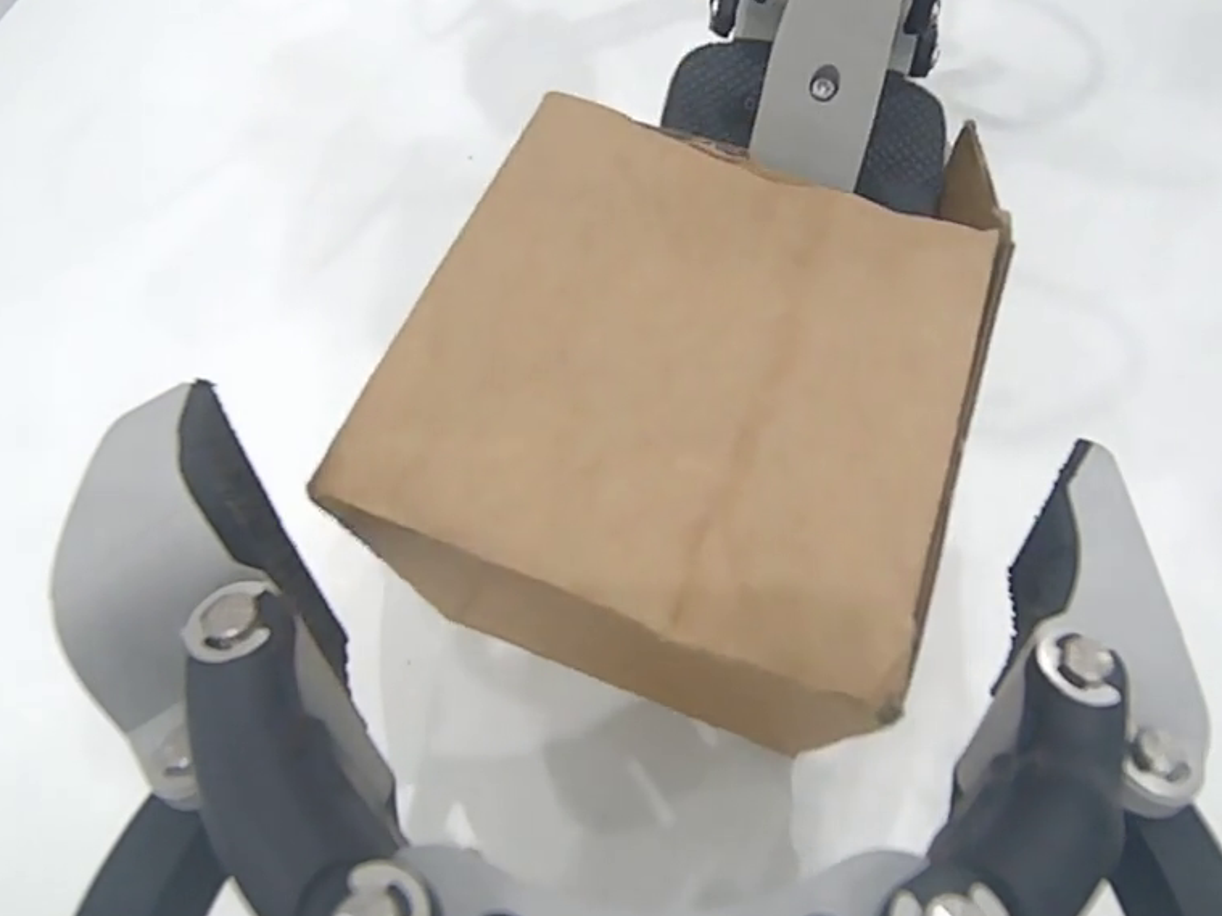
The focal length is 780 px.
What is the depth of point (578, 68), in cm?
25.0
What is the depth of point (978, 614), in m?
0.174
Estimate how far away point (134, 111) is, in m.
0.238
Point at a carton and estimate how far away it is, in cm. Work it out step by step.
Pixel: (712, 354)
Edges: (393, 339), (949, 507)
Span in pixels = sqrt((949 - 393)^2 + (507 - 339)^2) = 581 px
Actual span ≈ 7.6 cm
Distance = focal length * actual span / span in pixels = 780 * 7.6 / 581 = 10.2 cm
